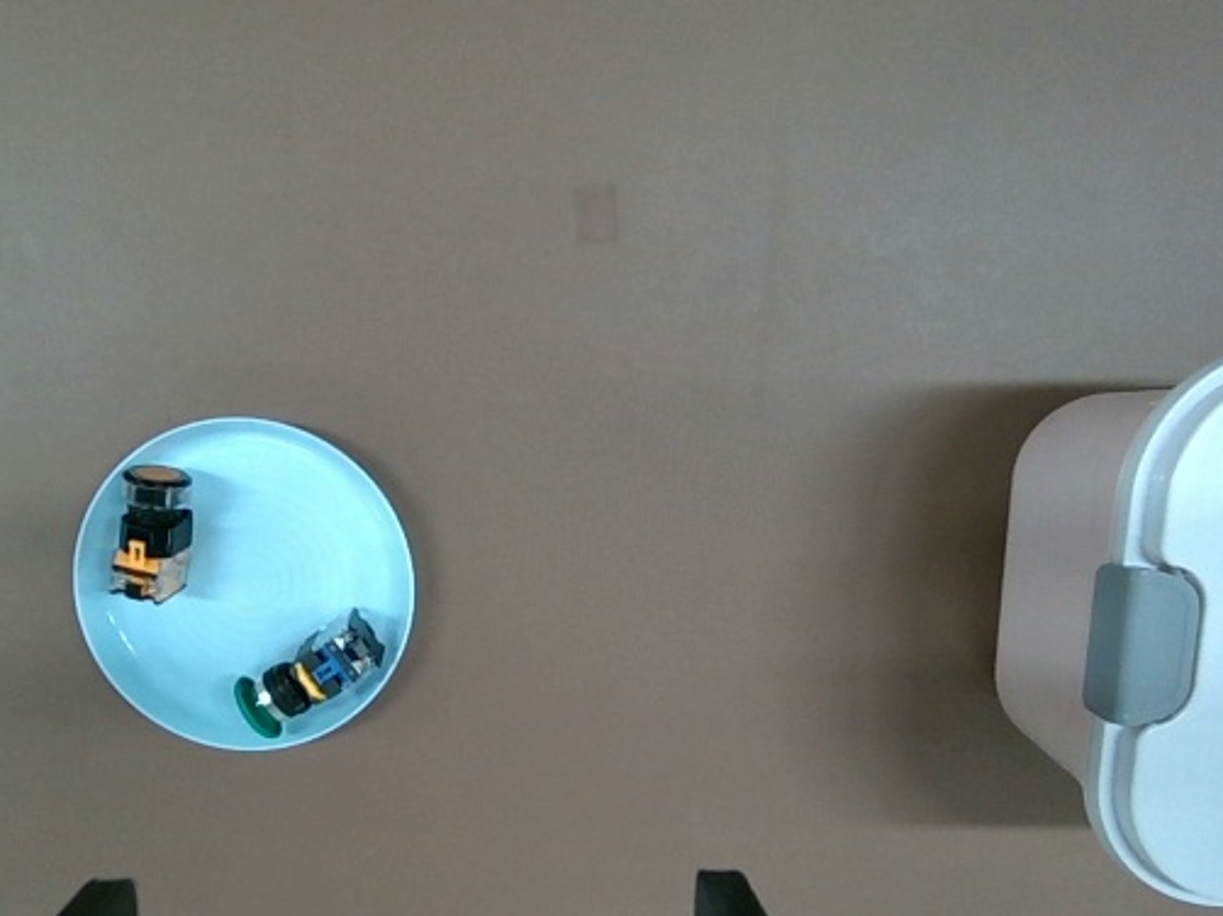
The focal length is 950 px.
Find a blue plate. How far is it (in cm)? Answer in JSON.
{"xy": [298, 539], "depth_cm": 52.3}
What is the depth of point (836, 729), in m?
0.542
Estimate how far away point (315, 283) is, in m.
0.501
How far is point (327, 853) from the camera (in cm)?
55.8
